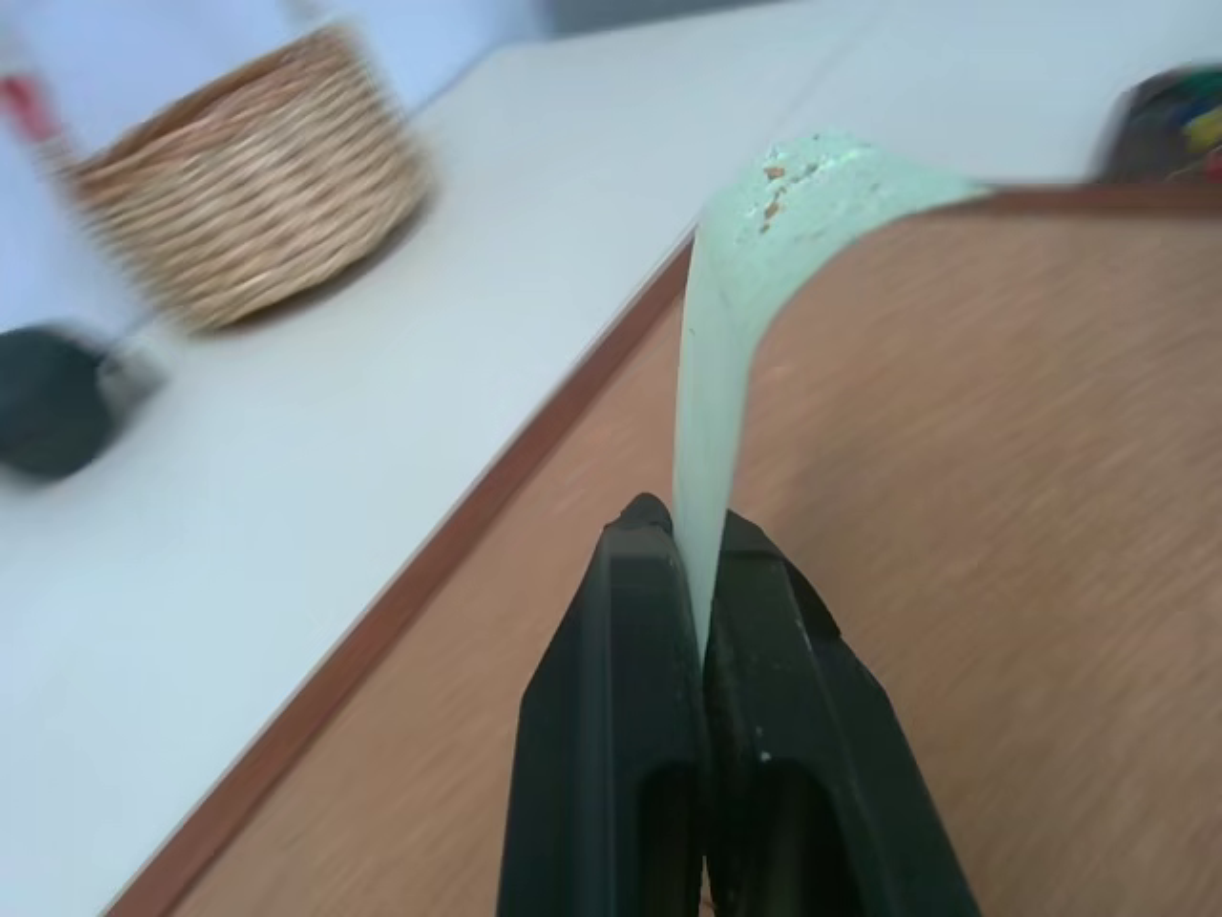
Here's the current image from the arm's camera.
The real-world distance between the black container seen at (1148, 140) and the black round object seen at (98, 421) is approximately 503 millimeters.
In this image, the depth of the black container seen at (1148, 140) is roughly 282 millimeters.
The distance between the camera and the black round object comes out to 397 millimeters.
